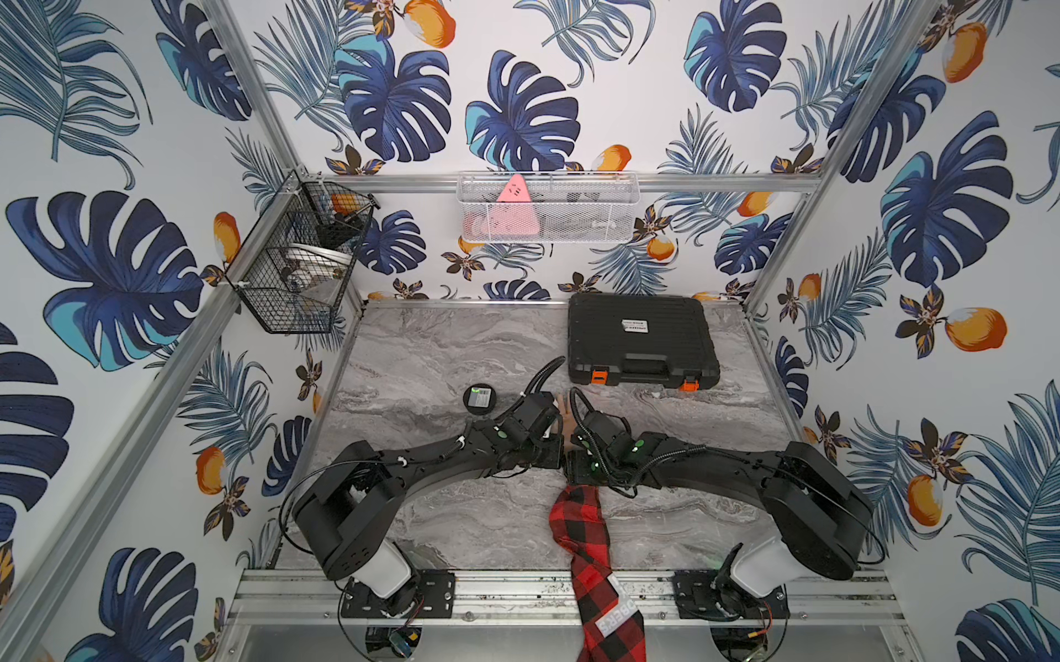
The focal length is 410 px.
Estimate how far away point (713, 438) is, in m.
0.970
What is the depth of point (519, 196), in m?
0.904
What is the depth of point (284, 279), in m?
0.849
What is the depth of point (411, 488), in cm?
48.2
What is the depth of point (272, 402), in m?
0.862
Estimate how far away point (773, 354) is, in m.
1.172
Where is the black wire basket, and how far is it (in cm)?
(290, 275), 85.2 cm
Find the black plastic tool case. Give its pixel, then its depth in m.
(655, 340), 1.065 m
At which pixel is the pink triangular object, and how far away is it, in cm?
(513, 215), 88.9 cm
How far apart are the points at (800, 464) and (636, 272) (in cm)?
79.9
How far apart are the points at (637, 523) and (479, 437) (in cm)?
43.8
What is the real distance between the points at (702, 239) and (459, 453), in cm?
88.8
